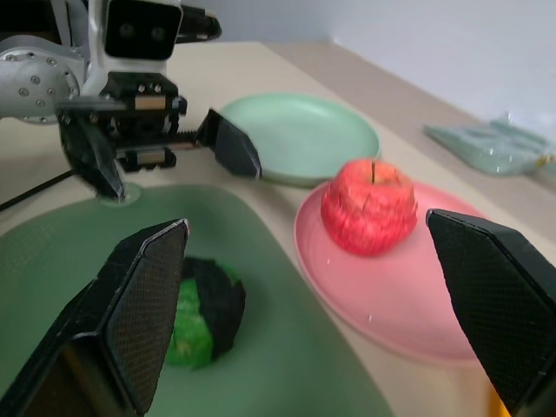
depth reading for the spot at pixel (489,299): 3 in
depth reading for the spot at pixel (540,118): 19 in
depth reading for the spot at pixel (366,241): 11 in
depth reading for the spot at pixel (29,82): 10 in
depth reading for the spot at pixel (195,367): 8 in
